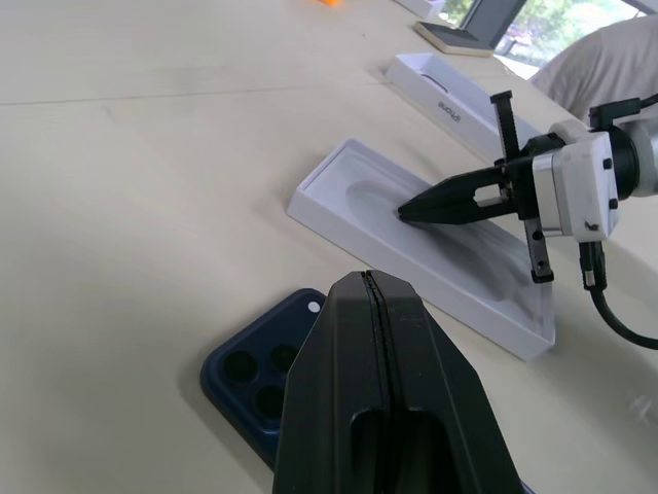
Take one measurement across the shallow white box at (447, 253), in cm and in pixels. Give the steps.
Real size ~ 17.5 cm
Edge pixels: (313, 171), (553, 319)
Size in the image = sqrt((553 - 313)**2 + (319 - 171)**2) = 282 px
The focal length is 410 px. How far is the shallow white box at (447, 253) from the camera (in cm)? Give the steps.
Depth = focal length * real size / size in the image = 410 * 17.5 / 282 = 25.4 cm
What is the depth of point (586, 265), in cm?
22.2
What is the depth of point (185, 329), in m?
0.165
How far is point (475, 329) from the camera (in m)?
0.230
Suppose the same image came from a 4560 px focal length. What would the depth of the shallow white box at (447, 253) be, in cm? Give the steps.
Depth = focal length * real size / size in the image = 4560 * 17.5 / 282 = 283.0 cm
